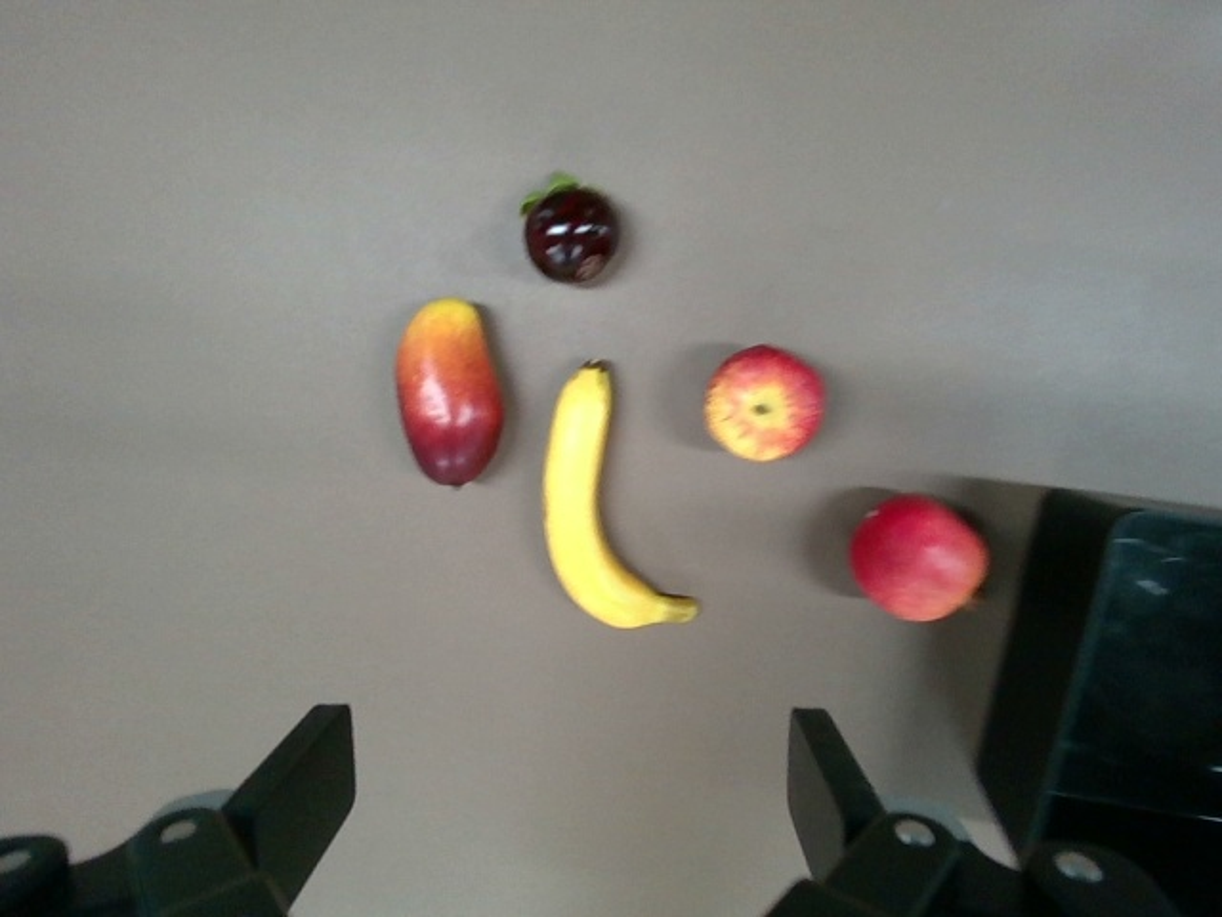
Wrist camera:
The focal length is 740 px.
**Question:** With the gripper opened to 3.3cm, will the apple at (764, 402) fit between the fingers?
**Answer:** Nope.

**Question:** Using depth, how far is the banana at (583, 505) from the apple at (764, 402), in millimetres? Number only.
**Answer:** 139

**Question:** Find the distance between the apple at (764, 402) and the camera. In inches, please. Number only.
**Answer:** 17

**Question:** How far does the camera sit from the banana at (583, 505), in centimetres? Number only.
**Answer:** 49

